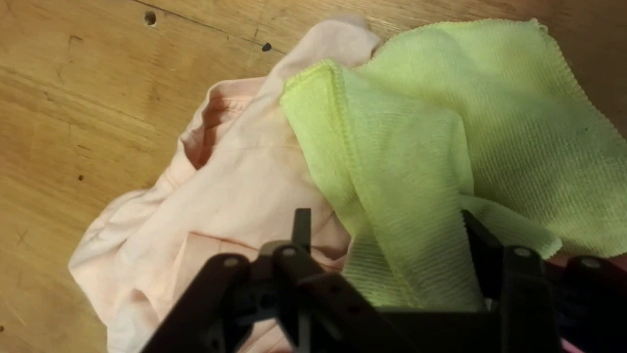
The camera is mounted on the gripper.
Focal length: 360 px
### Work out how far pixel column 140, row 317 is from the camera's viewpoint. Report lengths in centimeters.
23.9 cm

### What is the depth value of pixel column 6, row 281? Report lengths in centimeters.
31.6 cm

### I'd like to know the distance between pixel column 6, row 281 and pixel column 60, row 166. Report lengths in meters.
0.124 m

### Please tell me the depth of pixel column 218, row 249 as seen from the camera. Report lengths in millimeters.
208 mm

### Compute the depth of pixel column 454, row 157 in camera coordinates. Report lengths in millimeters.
161 mm

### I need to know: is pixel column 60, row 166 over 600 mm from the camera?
no

